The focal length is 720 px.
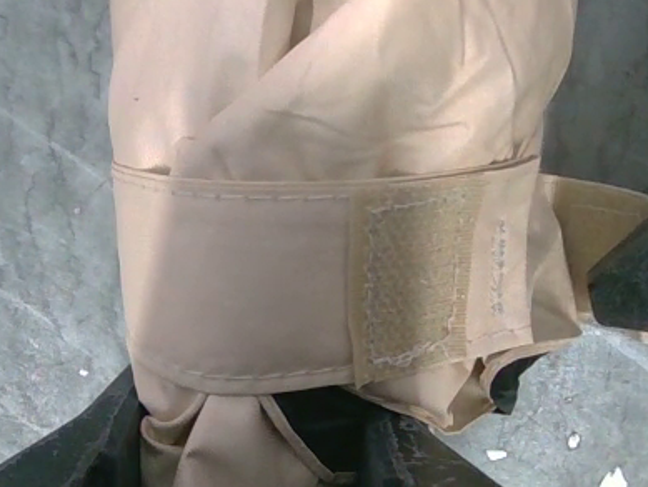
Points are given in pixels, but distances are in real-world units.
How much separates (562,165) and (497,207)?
5.6 cm

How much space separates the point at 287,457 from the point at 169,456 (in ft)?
0.057

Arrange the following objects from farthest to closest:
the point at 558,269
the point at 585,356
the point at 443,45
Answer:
the point at 585,356, the point at 558,269, the point at 443,45

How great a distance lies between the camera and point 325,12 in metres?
0.091

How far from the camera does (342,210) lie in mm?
95

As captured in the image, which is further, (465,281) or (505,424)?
(505,424)

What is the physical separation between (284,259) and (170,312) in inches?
0.75

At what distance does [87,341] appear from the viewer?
0.160 meters

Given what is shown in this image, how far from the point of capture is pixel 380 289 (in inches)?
3.92

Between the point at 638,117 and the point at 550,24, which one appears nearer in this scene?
the point at 550,24

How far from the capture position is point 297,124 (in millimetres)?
92

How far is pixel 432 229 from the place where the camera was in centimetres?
9.9

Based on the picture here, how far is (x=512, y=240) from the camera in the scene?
0.108 meters

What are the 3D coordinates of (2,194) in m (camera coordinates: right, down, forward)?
(-0.070, -0.011, 0.154)

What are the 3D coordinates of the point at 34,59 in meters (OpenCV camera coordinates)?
(-0.060, -0.038, 0.149)

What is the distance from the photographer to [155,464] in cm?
10.3

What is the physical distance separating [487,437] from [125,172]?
0.342 feet

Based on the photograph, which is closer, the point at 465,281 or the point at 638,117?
the point at 465,281

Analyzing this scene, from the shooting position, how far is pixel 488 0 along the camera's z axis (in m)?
0.091

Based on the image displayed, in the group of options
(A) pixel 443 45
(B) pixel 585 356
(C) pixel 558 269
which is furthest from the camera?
(B) pixel 585 356

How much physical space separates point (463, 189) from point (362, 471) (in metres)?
0.046

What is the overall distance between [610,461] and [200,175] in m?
0.123

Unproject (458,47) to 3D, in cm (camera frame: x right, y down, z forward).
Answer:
(1.7, -2.4, 9.1)
